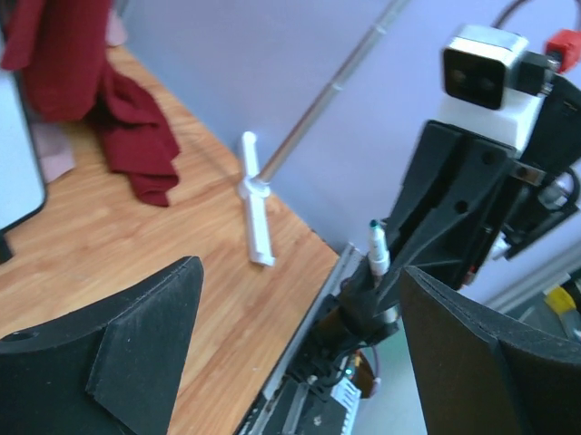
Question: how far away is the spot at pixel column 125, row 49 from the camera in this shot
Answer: It's about 81.3 cm away.

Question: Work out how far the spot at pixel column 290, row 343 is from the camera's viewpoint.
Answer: I'd say 55.2 cm.

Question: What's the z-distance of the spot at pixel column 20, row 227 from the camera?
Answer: About 41.6 cm.

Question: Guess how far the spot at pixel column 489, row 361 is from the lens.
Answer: That's 7.5 cm.

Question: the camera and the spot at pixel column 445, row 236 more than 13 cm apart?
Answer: Yes

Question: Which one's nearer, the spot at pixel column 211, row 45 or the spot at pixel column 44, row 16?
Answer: It looks like the spot at pixel column 44, row 16 is nearer.

